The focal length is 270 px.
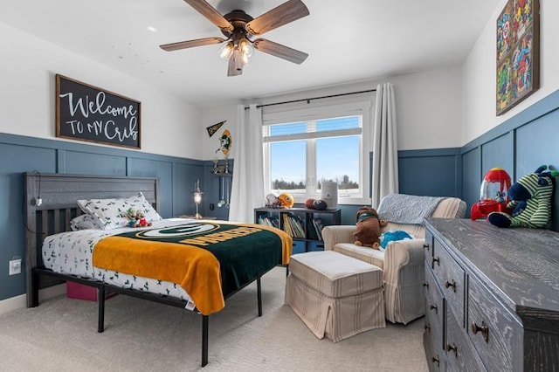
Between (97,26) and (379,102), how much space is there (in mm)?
2956

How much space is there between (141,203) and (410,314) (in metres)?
2.83

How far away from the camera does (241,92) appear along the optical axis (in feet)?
12.6

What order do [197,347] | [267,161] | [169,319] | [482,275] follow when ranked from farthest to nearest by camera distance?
[267,161], [169,319], [197,347], [482,275]

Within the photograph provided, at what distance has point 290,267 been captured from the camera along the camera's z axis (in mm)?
2275

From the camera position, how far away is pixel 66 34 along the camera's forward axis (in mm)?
2369

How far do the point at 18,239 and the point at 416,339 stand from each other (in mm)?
3296

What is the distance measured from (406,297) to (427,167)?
1.82 meters

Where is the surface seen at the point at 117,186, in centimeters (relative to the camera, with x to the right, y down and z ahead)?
(-185, 0, 306)

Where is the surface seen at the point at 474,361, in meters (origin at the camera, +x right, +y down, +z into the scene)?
(0.55, 0.49, 0.75)

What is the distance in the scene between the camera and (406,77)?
328 centimetres

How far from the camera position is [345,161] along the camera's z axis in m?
3.68

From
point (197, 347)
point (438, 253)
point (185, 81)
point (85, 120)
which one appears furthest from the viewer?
point (185, 81)

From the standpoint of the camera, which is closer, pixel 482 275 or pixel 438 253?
pixel 482 275

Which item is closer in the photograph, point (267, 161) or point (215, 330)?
point (215, 330)

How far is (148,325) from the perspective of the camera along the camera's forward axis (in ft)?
6.63

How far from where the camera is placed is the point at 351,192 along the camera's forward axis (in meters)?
3.63

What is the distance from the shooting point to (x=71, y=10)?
204 centimetres

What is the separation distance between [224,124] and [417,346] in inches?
149

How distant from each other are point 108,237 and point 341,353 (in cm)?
180

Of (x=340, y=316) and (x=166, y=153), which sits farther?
(x=166, y=153)

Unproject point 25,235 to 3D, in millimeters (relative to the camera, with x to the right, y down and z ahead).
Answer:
(-2217, 431, 2338)

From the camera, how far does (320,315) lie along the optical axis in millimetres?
1880
